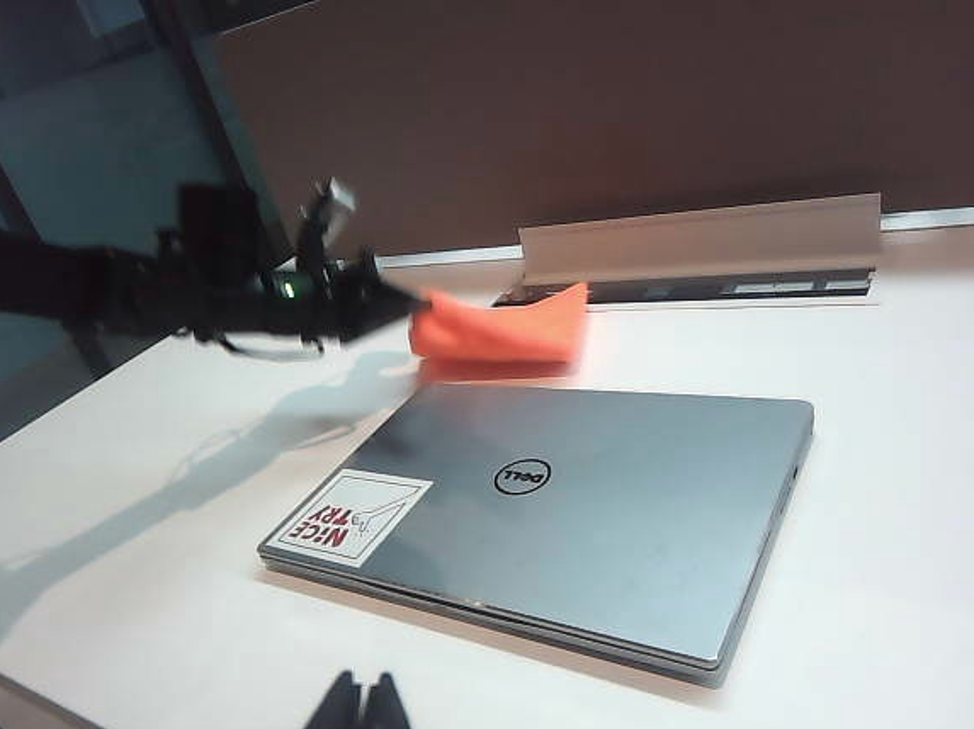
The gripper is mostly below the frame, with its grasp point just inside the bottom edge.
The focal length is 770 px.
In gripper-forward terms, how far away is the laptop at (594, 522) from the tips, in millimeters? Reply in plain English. For the fingertips to be even with the laptop at (594, 522), the arm must advance 302 mm.
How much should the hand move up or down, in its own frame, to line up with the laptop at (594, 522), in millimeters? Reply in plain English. In the gripper frame, the vertical correction needed to align with the laptop at (594, 522) is 224 mm down.
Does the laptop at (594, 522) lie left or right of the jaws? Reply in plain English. The laptop at (594, 522) is positioned to the gripper's right.
